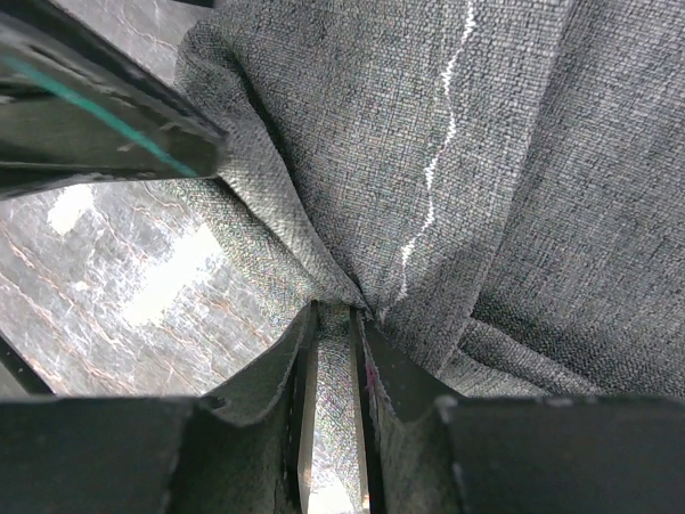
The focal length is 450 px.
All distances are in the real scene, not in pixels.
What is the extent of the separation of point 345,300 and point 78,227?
139 mm

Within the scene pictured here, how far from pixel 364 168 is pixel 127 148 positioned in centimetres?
6.5

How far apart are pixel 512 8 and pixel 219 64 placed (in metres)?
0.085

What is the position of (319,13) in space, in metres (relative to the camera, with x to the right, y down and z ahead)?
(-0.006, -0.069, 0.125)

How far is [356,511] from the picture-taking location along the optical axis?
0.192 metres

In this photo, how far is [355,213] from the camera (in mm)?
135

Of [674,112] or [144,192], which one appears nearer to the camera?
[674,112]

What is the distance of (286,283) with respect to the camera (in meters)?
0.145

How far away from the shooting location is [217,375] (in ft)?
0.661

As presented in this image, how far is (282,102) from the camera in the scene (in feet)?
0.442

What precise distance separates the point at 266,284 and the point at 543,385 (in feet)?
0.300

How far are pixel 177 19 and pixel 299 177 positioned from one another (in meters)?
0.070

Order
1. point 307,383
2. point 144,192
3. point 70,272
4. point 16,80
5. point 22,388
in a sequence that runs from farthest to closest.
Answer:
1. point 22,388
2. point 70,272
3. point 144,192
4. point 307,383
5. point 16,80

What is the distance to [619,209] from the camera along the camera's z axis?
0.119 metres

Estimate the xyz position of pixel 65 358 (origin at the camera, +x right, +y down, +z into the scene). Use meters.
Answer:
(-0.153, 0.056, 0.243)

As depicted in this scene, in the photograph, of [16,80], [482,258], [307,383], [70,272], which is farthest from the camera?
[70,272]

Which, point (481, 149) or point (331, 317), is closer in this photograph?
point (481, 149)

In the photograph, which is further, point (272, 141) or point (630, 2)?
point (272, 141)

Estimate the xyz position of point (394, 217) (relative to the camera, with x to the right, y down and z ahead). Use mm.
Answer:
(15, -12, 131)

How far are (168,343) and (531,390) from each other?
156 mm

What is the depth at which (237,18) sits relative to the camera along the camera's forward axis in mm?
131

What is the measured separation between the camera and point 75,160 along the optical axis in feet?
0.287

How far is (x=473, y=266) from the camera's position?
0.417 ft
